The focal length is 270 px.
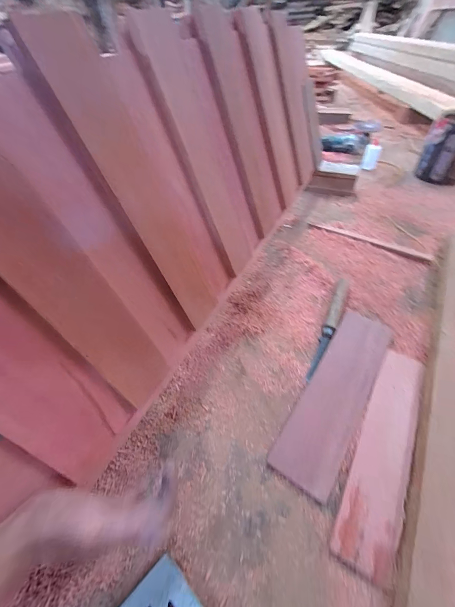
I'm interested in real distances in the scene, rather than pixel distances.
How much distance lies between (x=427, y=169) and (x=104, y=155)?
1.202 meters

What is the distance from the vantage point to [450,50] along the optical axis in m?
1.678

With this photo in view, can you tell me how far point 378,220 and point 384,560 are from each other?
0.829 metres

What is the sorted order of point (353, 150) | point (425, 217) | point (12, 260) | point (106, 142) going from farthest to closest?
1. point (353, 150)
2. point (425, 217)
3. point (106, 142)
4. point (12, 260)

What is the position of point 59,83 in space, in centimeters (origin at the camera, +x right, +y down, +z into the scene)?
(-15.7, -20.7, 25.3)

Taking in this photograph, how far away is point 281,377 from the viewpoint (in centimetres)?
51.4

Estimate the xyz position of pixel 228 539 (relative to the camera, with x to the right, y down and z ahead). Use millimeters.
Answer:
(2, 319, 364)

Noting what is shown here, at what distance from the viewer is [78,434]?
305 mm

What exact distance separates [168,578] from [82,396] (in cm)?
25.2

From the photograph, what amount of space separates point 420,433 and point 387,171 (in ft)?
3.587

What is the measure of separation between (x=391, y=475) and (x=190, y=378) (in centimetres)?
35.2

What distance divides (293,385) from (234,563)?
26.5 centimetres

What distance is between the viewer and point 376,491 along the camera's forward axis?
38.7 cm

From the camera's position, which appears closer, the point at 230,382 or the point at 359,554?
the point at 359,554

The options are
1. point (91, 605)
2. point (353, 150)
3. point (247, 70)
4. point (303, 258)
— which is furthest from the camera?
point (353, 150)

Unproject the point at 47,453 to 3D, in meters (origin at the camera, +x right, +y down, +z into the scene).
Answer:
(-0.188, 0.157, 0.282)

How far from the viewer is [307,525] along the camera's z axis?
0.370 m

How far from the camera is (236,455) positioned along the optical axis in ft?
1.410

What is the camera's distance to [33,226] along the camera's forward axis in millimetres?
253

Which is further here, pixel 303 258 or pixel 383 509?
pixel 303 258

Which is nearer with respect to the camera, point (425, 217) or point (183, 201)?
point (183, 201)

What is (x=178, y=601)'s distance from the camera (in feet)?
1.032

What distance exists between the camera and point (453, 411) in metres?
0.413
